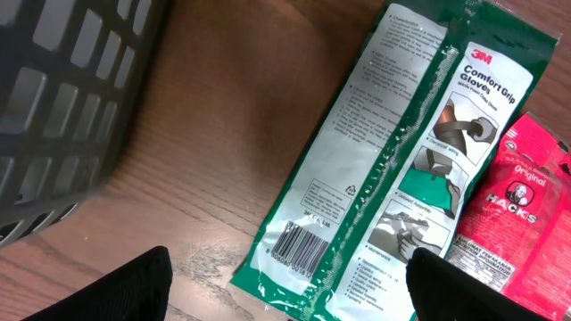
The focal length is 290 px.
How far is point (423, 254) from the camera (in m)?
0.09
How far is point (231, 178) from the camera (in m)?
0.24
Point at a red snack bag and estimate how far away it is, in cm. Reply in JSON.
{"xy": [510, 250], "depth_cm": 20.9}
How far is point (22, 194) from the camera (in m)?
0.14
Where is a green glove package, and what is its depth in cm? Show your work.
Pixel: (452, 61)
Edge pixels: (322, 121), (464, 199)
Apparent span = sqrt((464 - 322)**2 + (199 - 121)**2) = 162 px
Physical span ~ 12.6 cm
Distance from the camera = focal length * physical span / apparent span = 290 * 12.6 / 162 = 22.6 cm
